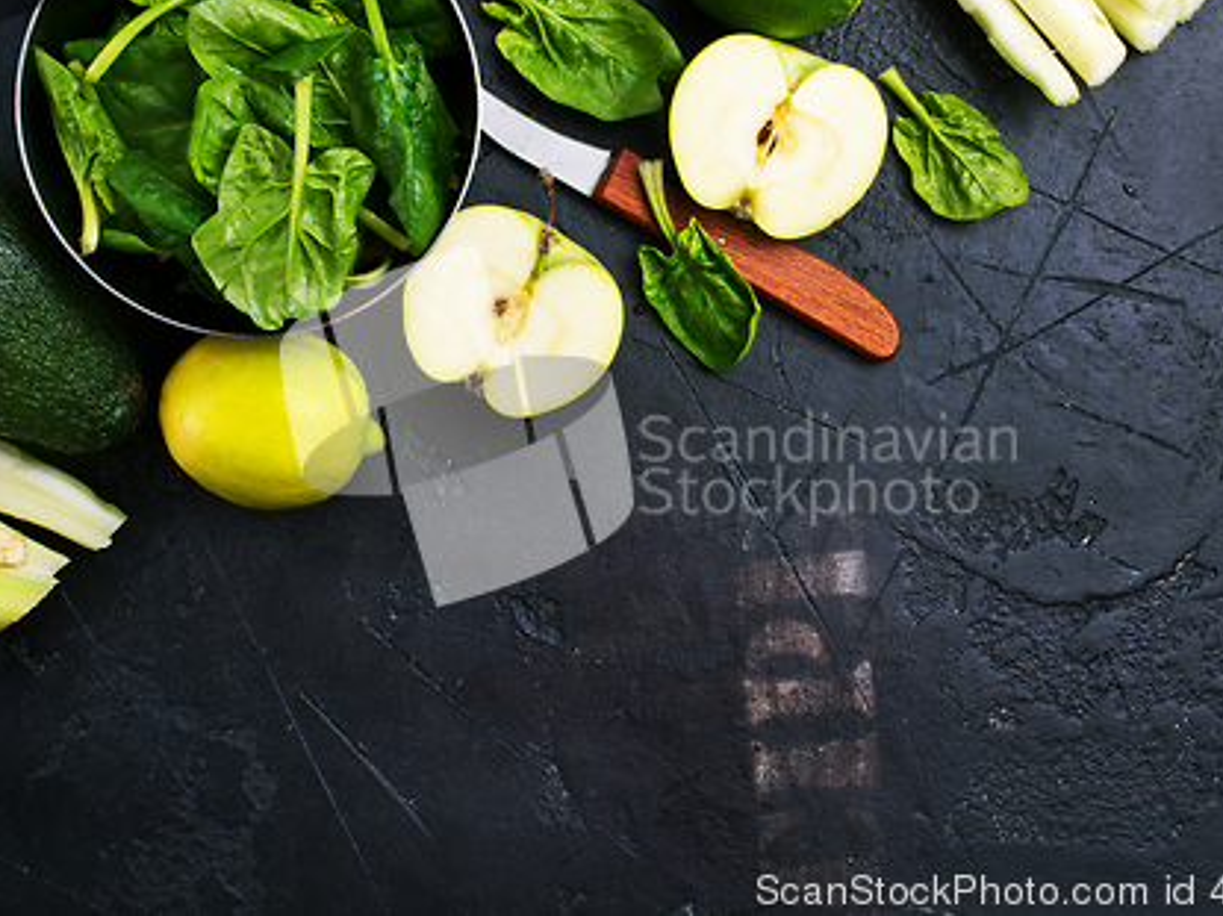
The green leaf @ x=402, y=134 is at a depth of 0.33 meters.
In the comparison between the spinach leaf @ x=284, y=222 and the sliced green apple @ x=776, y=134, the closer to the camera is the spinach leaf.
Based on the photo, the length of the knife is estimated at 0.18 meters.
